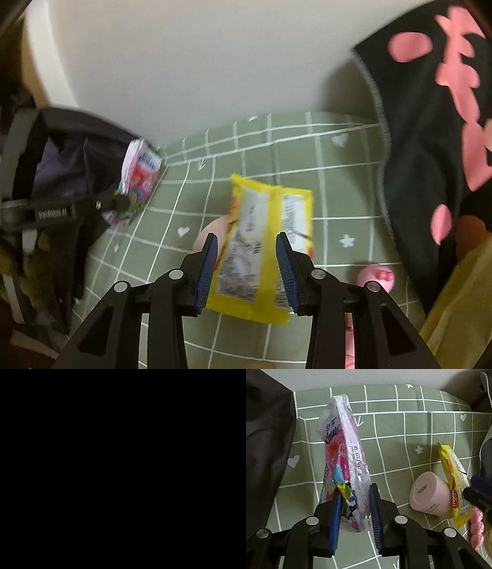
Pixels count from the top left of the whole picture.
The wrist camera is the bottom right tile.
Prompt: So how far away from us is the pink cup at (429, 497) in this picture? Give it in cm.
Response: 18.8 centimeters.

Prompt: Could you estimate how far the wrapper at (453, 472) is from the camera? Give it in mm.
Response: 195 millimeters.

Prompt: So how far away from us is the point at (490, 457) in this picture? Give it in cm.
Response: 26.5 centimeters.

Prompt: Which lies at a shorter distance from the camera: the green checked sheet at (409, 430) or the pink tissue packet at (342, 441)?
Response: The pink tissue packet.

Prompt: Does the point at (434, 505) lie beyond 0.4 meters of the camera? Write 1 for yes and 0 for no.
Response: 0

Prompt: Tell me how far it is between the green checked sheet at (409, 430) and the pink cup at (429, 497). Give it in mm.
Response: 108 millimeters.

